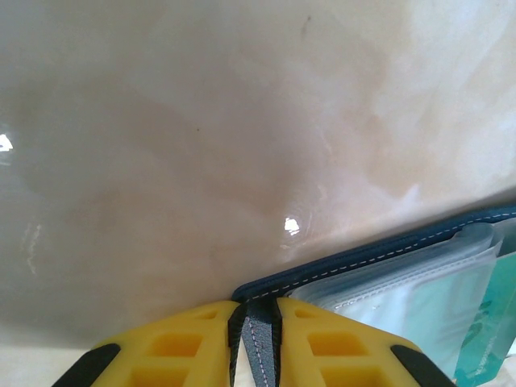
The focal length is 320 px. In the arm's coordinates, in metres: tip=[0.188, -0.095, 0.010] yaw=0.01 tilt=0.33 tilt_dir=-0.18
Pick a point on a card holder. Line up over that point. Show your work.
Card holder: pixel (364, 256)
Spot straight below the gripper: (255, 311)
Offset right in the picture ≈ 0.032 m
Offset up in the picture ≈ 0.016 m
Picture right, in the arm's axes = (cos(yaw), sin(yaw)) = (cos(0.01), sin(0.01)) = (1.000, 0.010)
Picture up, in the arm's axes = (-sin(yaw), cos(yaw)) = (-0.010, 1.000)
Move = offset right × picture right + offset up × picture up = 0.032 × (1.000, 0.010) + 0.016 × (-0.010, 1.000) = (0.032, 0.016) m
Target = tip + move = (0.188, -0.095) + (0.032, 0.016) = (0.220, -0.079) m
Length of the move = √(0.032² + 0.016²) = 0.036 m
Lined up before moving (within 0.02 m)? 0.036 ≥ 0.02, so no
